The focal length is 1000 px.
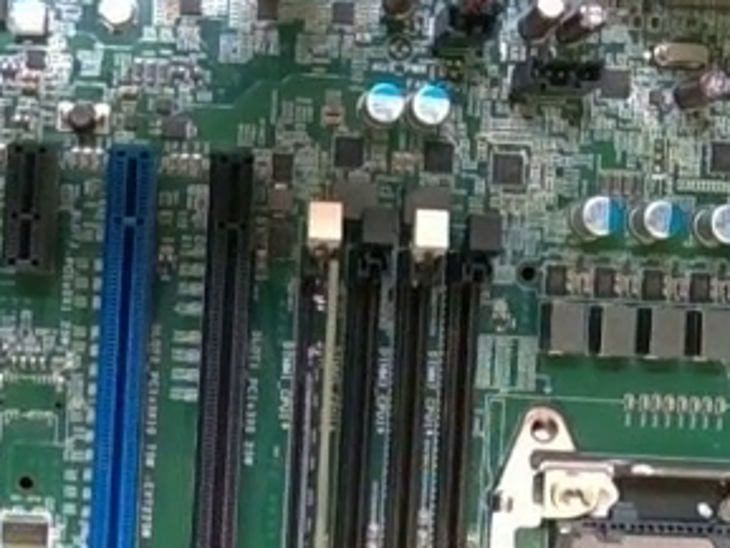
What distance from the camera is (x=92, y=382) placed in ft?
0.662

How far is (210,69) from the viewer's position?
20.7 centimetres

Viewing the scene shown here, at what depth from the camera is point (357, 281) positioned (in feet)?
0.680

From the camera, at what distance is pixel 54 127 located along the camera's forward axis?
0.202m

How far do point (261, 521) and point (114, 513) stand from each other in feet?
0.101

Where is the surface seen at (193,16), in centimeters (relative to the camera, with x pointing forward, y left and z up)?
(20.7, 3.6, 5.4)

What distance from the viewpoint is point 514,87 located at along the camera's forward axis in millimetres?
212

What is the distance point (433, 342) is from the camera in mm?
211

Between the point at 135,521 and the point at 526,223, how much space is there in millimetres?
102

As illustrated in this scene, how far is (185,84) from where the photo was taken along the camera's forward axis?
20.6 centimetres

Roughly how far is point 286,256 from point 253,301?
12mm

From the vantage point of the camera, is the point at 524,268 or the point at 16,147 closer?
the point at 16,147

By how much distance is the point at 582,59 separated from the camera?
0.695 ft

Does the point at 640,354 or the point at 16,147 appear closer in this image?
the point at 16,147

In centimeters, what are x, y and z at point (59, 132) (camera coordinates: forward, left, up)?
(20.2, 6.4, 3.0)

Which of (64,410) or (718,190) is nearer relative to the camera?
(64,410)

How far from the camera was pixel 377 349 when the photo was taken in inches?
8.22

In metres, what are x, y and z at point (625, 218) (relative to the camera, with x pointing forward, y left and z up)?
(0.218, -0.054, 0.012)

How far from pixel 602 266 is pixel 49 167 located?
0.117 metres

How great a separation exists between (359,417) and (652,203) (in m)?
0.074

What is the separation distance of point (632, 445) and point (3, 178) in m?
0.144
